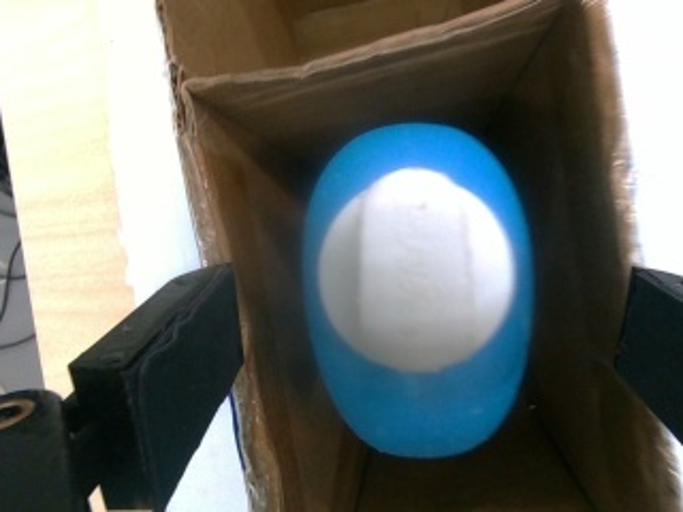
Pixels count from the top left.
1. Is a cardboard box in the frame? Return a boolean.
True
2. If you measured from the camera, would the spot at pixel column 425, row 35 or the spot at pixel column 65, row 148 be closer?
spot at pixel column 425, row 35
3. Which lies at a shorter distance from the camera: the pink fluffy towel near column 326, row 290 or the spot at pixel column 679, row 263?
Not in the image
